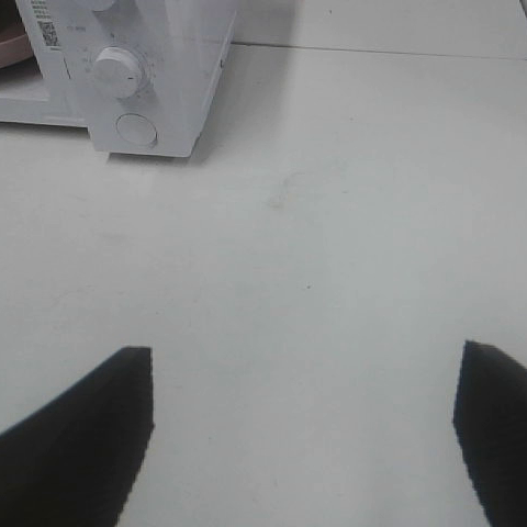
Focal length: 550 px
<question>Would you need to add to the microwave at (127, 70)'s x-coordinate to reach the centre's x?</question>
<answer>Yes.</answer>
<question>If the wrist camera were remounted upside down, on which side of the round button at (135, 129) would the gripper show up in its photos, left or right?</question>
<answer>Left.</answer>
